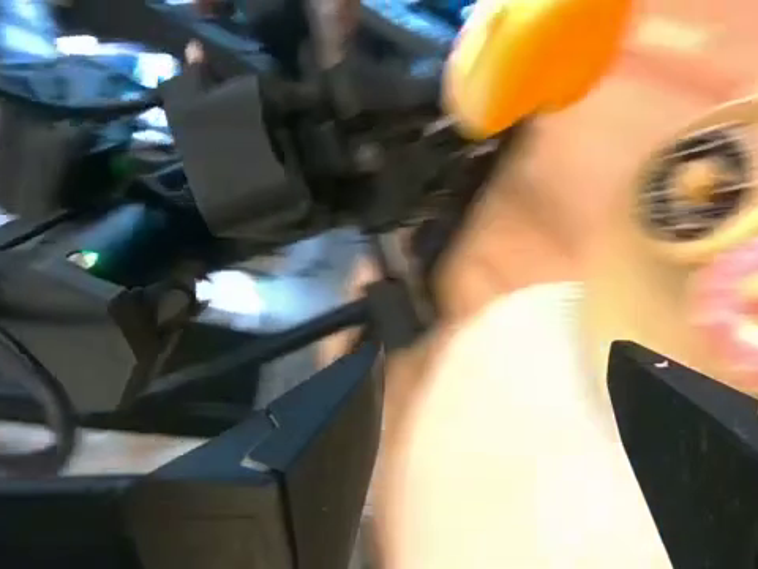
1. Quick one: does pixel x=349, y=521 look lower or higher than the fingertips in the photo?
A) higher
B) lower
B)
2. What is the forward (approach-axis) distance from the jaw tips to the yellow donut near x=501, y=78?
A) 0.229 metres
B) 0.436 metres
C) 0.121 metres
C)
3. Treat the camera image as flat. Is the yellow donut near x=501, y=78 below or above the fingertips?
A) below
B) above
B)
